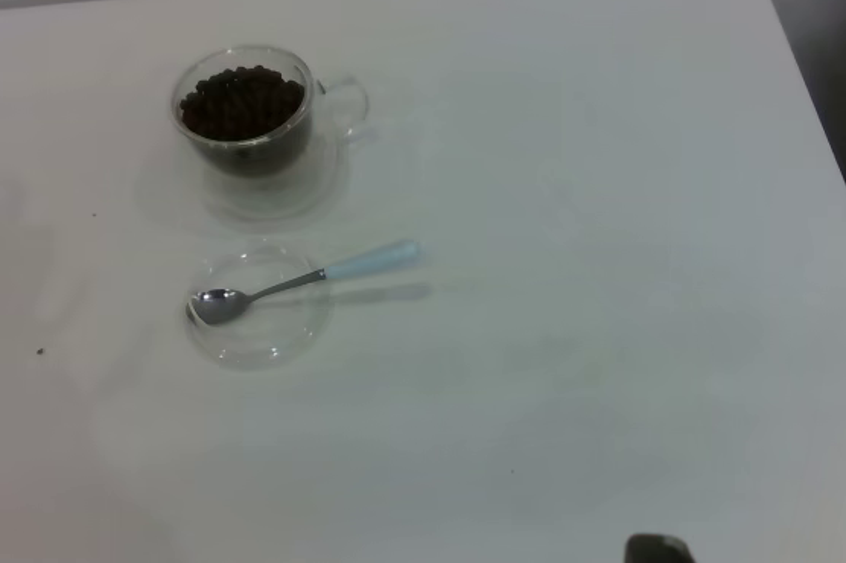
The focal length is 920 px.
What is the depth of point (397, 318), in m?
0.57
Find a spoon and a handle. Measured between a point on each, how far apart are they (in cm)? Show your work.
Spoon: pixel (215, 308), depth ≈ 57.1 cm
Handle: pixel (397, 254), depth ≈ 58.4 cm
Gap in the image plane ≈ 11.6 cm
Depth gap = 58.4 - 57.1 = 1.3 cm
Distance = √(gap in the image plane² + depth gap²) = √(11.6² + 1.3²) = 11.7 cm
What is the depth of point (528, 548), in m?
0.49
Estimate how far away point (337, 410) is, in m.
0.53
